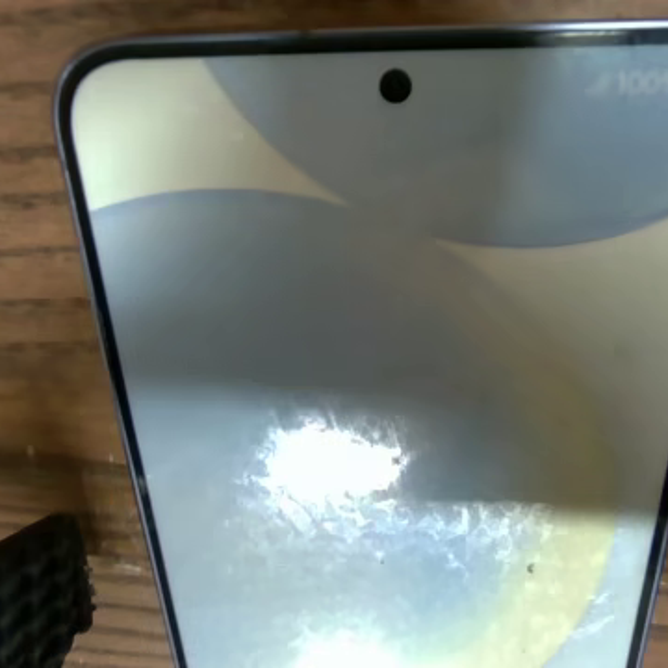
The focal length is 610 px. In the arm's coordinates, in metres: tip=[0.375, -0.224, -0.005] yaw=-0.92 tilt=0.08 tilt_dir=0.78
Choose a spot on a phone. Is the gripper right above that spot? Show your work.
Phone: at (407, 214)
Where the gripper would land: (372, 540)
Error right in the picture ≈ 0.004 m
Error up in the picture ≈ 0.052 m
Picture right, in the arm's axes = (cos(yaw), sin(yaw)) = (cos(-0.92), sin(-0.92)) = (0.606, -0.796)
Picture up, in the arm's axes = (-sin(yaw), cos(yaw)) = (0.796, 0.606)
Move = error right * picture right + error up * picture up = 0.004 * (0.606, -0.796) + 0.052 * (0.796, 0.606) = (0.044, 0.028) m
Target = tip + move = (0.375, -0.224) + (0.044, 0.028) = (0.419, -0.196) m
Distance to move = sqrt(0.044^2 + 0.028^2) = 0.052 m
Lined up (within 0.02 m)? 0.052 >= 0.02, so no
